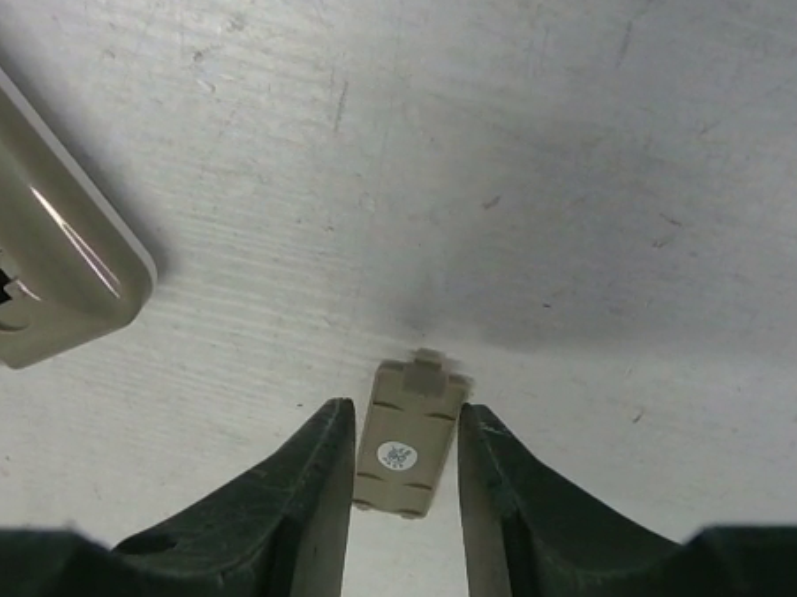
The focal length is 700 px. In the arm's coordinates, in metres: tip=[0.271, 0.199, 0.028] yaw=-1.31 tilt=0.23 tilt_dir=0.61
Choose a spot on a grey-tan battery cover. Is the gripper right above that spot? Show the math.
Grey-tan battery cover: pixel (417, 398)
Spot straight below the gripper: (412, 342)
Gap right in the picture: about 0.001 m
Gap up in the picture: about -0.017 m
Picture right, in the arm's axes = (cos(yaw), sin(yaw)) = (cos(-1.31), sin(-1.31)) = (0.258, -0.966)
Picture up, in the arm's axes = (-sin(yaw), cos(yaw)) = (0.966, 0.258)
Move = gap right * picture right + gap up * picture up = 0.001 * (0.258, -0.966) + (-0.017) * (0.966, 0.258) = (-0.016, -0.005) m
Target = tip + move = (0.271, 0.199) + (-0.016, -0.005) = (0.255, 0.194) m
Distance to move = sqrt((-0.016)^2 + (-0.005)^2) = 0.017 m
Lined up (within 0.02 m)? 0.017 < 0.02, so yes
